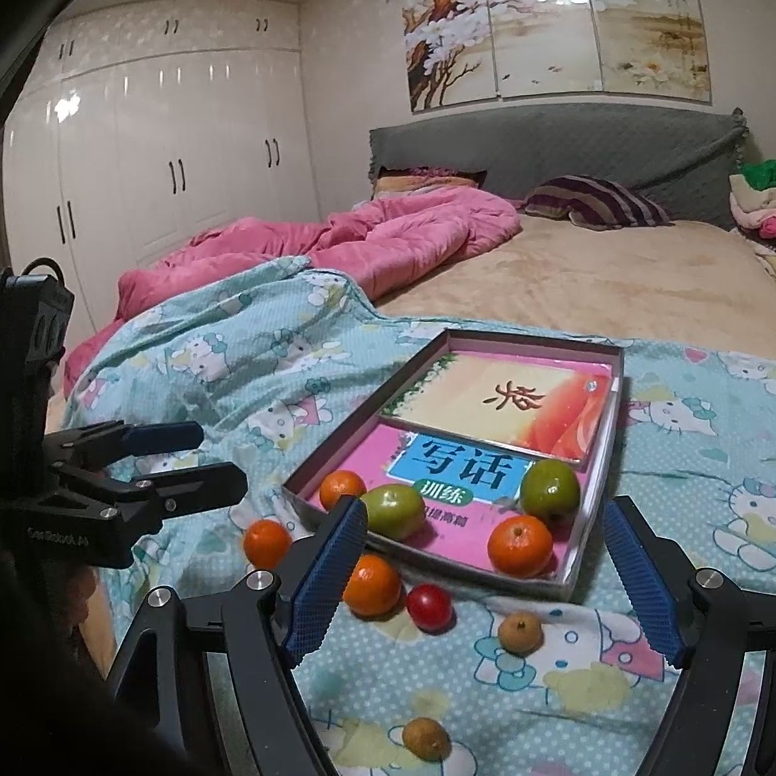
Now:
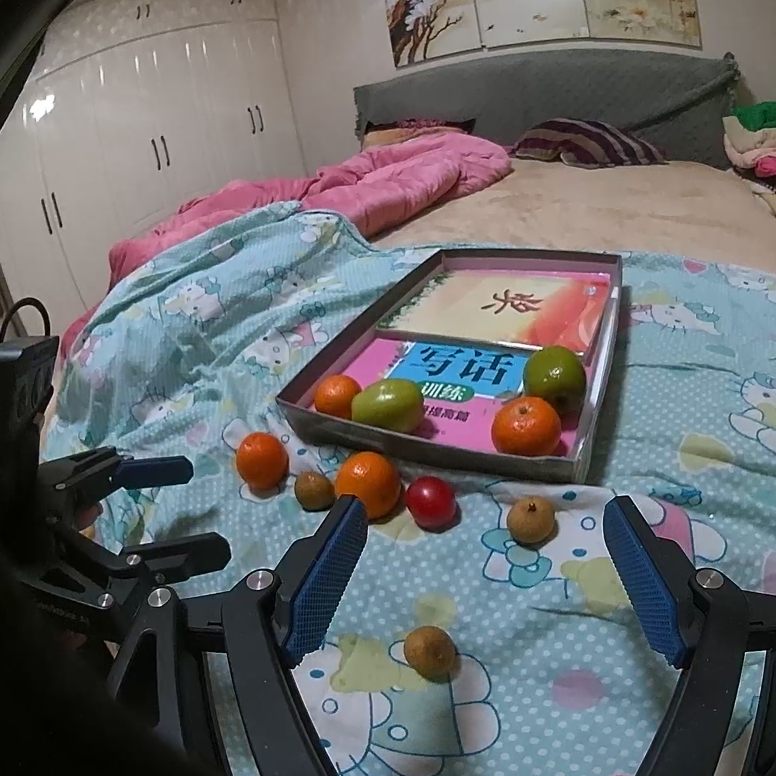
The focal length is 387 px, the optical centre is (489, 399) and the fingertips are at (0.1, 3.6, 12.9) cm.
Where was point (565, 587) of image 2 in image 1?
[546, 695]
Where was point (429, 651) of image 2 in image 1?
[425, 741]
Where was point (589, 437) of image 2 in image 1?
[579, 548]
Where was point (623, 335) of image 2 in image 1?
[620, 436]
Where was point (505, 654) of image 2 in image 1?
[490, 744]
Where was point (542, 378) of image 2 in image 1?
[538, 496]
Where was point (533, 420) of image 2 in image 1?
[526, 542]
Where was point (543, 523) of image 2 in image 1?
[530, 637]
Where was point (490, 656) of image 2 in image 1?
[478, 745]
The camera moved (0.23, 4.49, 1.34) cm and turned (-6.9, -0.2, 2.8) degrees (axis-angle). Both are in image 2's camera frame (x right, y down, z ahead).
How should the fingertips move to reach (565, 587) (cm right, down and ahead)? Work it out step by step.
In image 1: (546, 695)
Lens distortion: too large to triangulate
Estimated depth ≈ 15.8 cm
Right of the camera ≈ 3.4 cm
Down from the camera ≈ 8.5 cm
From the fingertips = (right, down, depth) - fingertips = (3.4, 8.5, 15.8) - (0.1, 3.6, 12.9) = (3.3, 4.9, 2.9) cm
Between the fingers? no
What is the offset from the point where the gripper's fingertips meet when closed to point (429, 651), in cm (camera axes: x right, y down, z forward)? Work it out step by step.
In image 1: (425, 741)
Lens distortion: too large to triangulate
Estimated depth ≈ 14.2 cm
Right of the camera ≈ -2.6 cm
Down from the camera ≈ 11.1 cm
From the fingertips = (right, down, depth) - fingertips = (-2.6, 11.1, 14.2) - (0.1, 3.6, 12.9) = (-2.7, 7.5, 1.3) cm
Between the fingers? no
